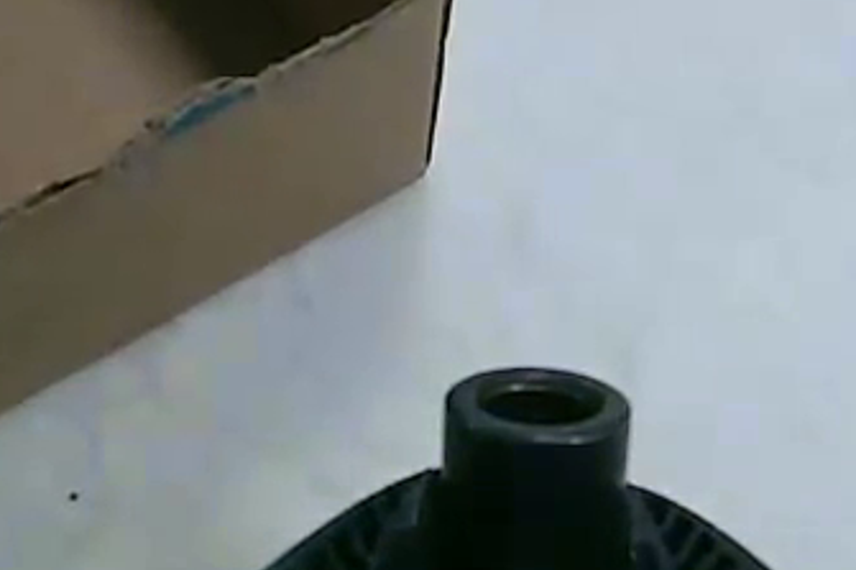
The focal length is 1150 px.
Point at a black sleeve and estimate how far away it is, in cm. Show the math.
Pixel: (537, 438)
Edge pixels: (438, 559), (632, 559)
Apparent size = 632 − 438 = 194 px
Physical size ≈ 2.1 cm
Distance = focal length × physical size ÷ apparent size = 1150 × 2.1 ÷ 194 = 12.4 cm
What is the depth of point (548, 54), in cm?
22.3
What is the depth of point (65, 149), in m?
0.20
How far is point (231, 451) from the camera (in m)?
0.18
